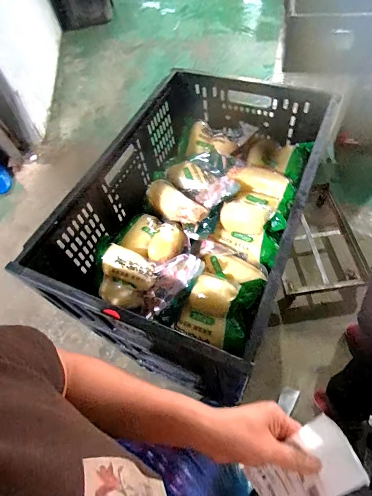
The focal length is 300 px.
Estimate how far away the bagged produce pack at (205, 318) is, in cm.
55.4
